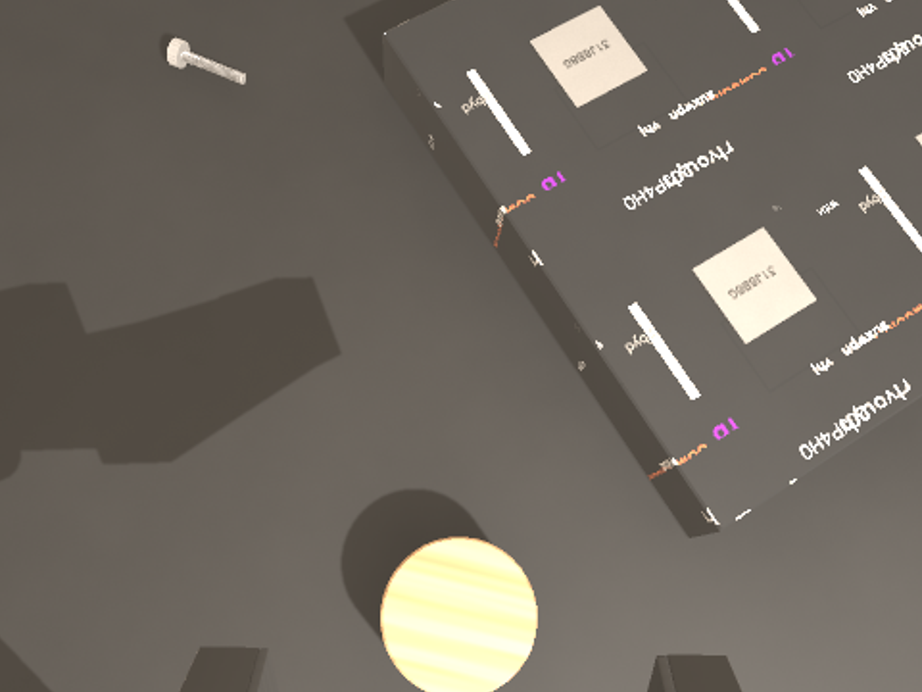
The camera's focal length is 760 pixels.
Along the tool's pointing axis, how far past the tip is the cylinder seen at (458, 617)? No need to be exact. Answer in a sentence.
Projected onto the approach axis, the distance from the fingertips to the cylinder seen at (458, 617) comes to 7 centimetres.
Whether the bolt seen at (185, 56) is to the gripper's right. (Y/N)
N
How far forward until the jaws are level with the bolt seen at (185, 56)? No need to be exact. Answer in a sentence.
In the gripper's forward direction, the gap from the tips to the bolt seen at (185, 56) measures 23 centimetres.
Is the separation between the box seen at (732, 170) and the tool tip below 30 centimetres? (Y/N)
Y
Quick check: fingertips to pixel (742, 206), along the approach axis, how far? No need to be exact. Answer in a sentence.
In the pointing direction, the distance still to close between the jaws and pixel (742, 206) is 18 centimetres.
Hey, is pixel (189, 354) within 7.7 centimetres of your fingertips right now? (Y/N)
N
